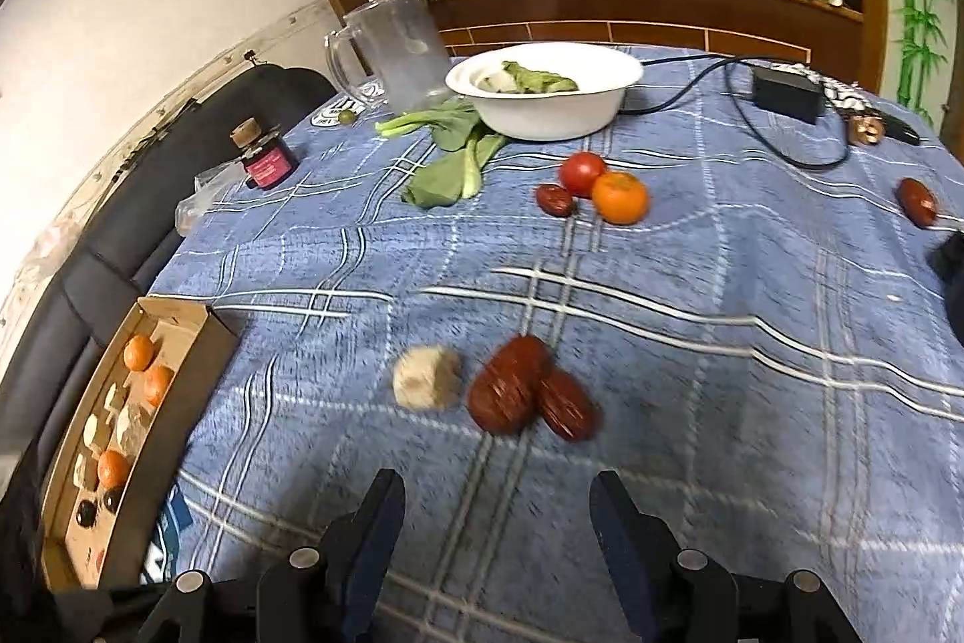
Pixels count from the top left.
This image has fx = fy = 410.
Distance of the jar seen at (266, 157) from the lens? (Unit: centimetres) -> Around 37.1 centimetres
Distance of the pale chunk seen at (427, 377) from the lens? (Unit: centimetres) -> Around 16.6 centimetres
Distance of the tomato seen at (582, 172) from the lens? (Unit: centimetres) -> Around 21.9 centimetres
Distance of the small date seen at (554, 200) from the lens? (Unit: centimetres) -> Around 22.5 centimetres
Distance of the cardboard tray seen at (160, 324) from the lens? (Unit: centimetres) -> Around 32.3 centimetres
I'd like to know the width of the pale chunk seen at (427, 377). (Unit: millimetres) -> Around 29 millimetres
